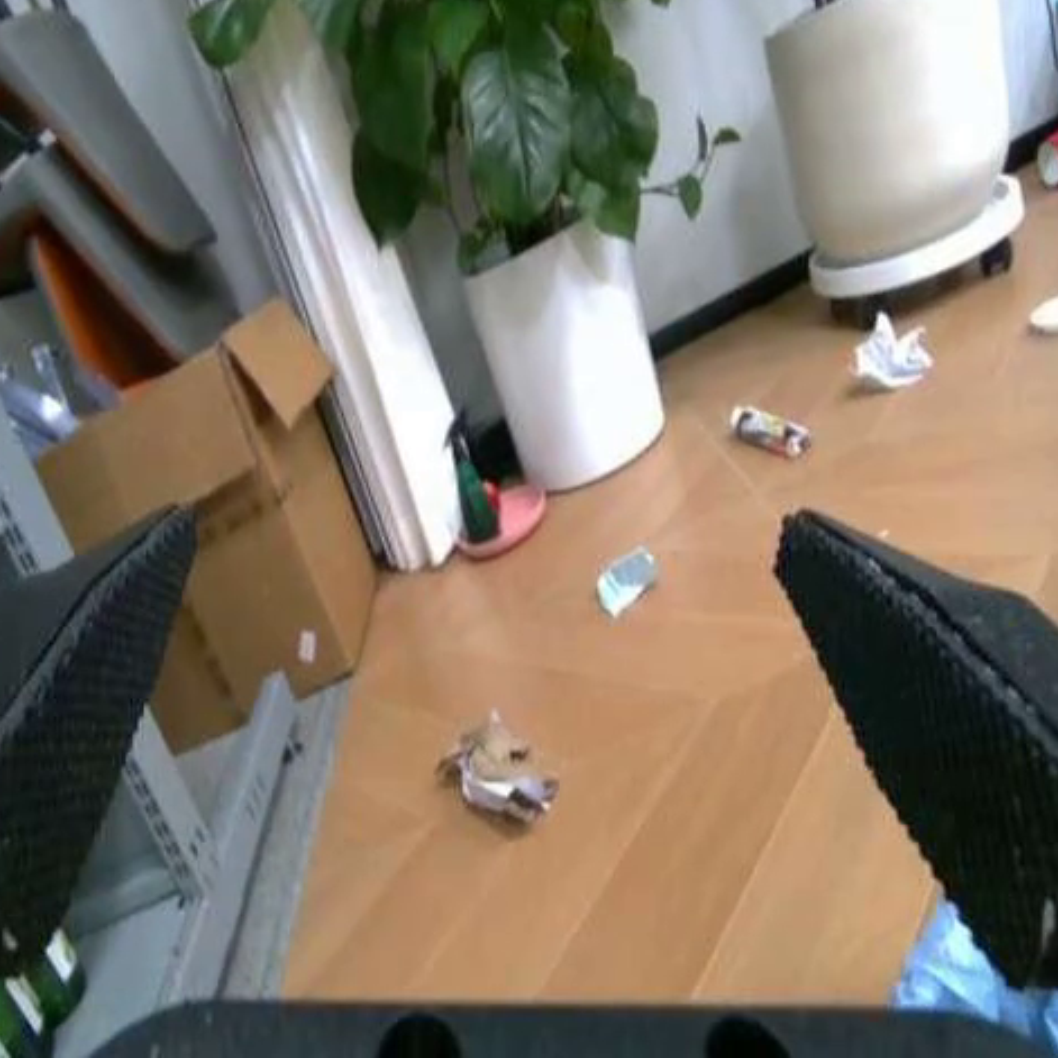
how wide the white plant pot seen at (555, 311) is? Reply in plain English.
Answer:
Close to 0.33 m.
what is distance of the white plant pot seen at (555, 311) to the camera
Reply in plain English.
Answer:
Maybe 1.46 m.
